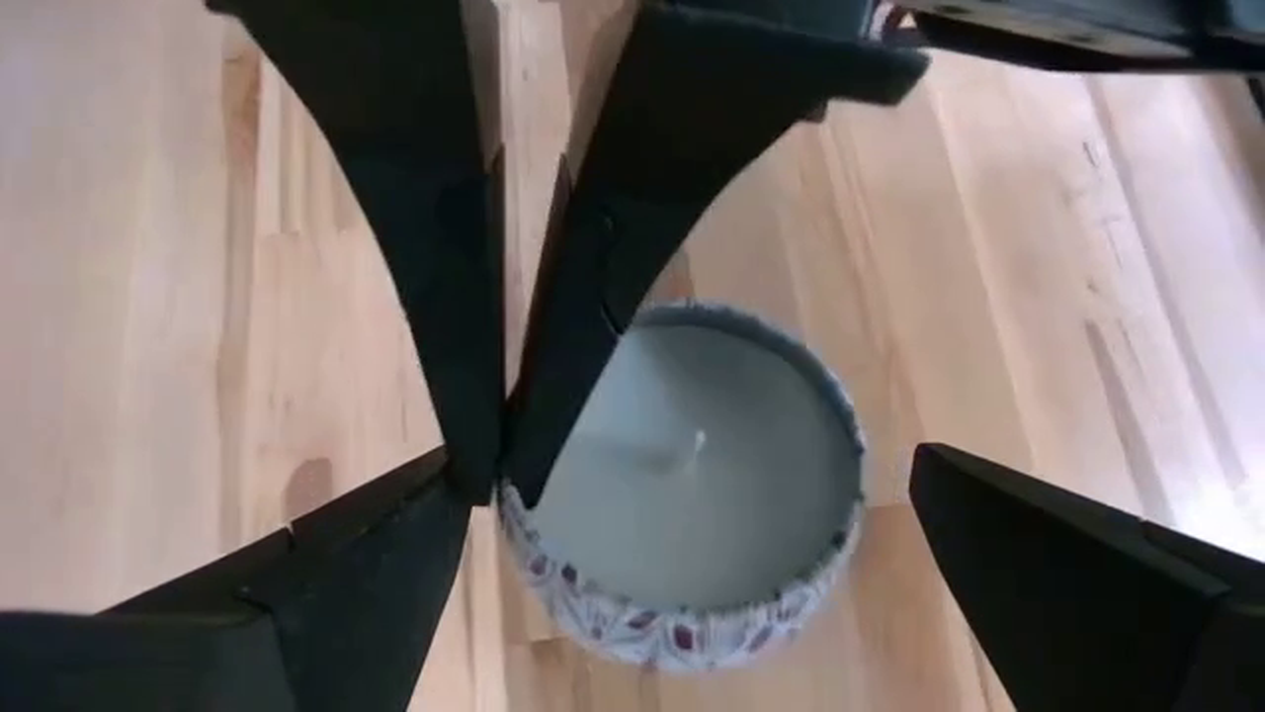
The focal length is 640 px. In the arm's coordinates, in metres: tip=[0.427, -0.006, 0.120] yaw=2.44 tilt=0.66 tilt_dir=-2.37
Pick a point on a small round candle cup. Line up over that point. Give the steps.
Small round candle cup: pixel (682, 542)
Where the gripper would land: (707, 466)
Error right in the image ≈ -0.009 m
Error up in the image ≈ -0.013 m
Image right, in the arm's axes = (cos(yaw), sin(yaw)) = (cos(2.44), sin(2.44)) = (-0.764, 0.645)
Image up, in the arm's axes = (-sin(yaw), cos(yaw)) = (-0.645, -0.764)
Move = error right * image right + error up * image up = -0.009 * (-0.764, 0.645) + (-0.013) * (-0.645, -0.764) = (0.015, 0.004) m
Goal = tip + move = (0.427, -0.006) + (0.015, 0.004) = (0.442, -0.002) m
Length of the move = sqrt(0.015^2 + 0.004^2) = 0.016 m
Lined up before moving (within 0.02 m)? 0.016 < 0.02, so yes
